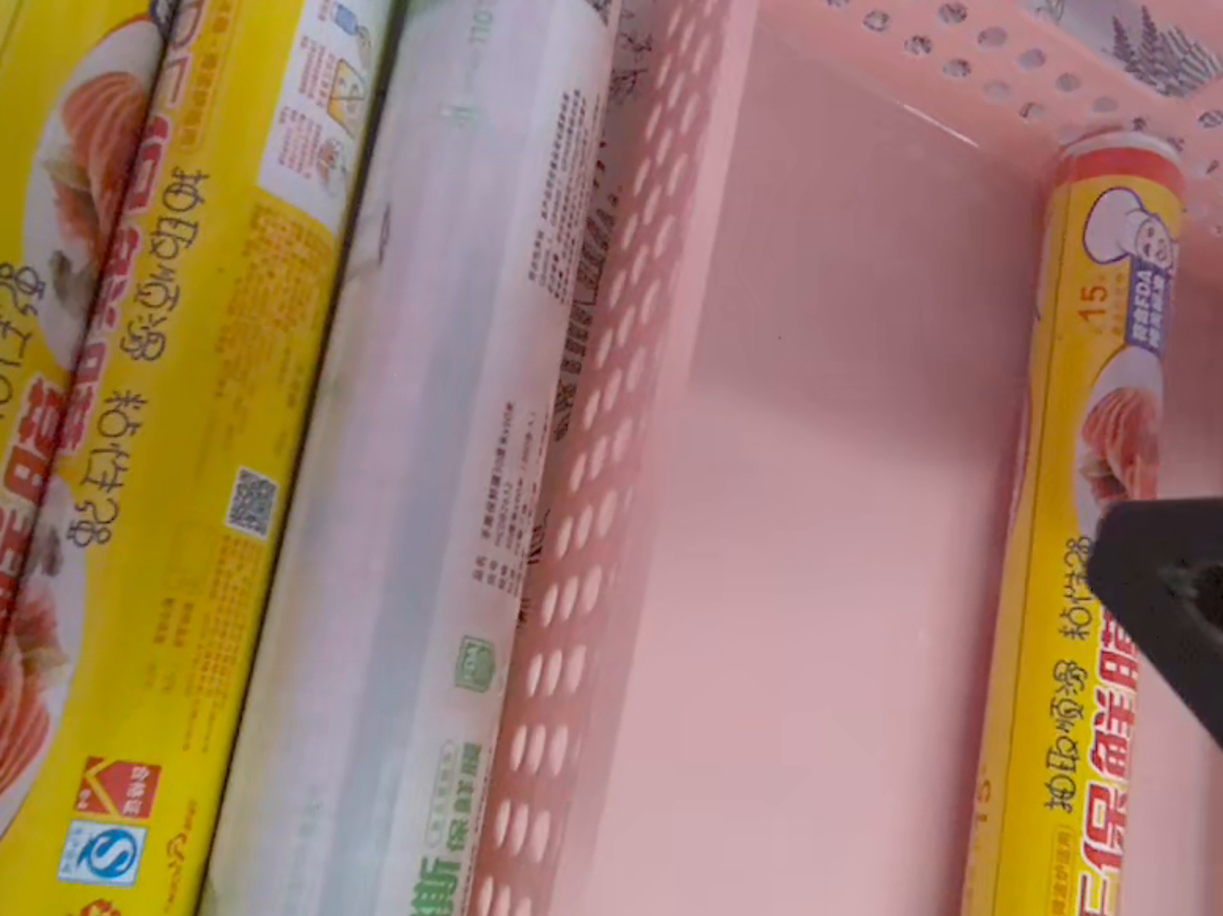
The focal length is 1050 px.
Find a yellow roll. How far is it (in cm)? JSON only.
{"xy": [1050, 811], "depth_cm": 27.1}
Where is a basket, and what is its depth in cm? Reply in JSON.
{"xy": [620, 487], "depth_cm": 18.9}
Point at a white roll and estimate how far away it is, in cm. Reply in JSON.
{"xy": [428, 487], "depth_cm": 20.2}
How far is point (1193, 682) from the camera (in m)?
0.17
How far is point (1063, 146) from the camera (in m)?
0.34
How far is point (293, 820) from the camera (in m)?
0.19
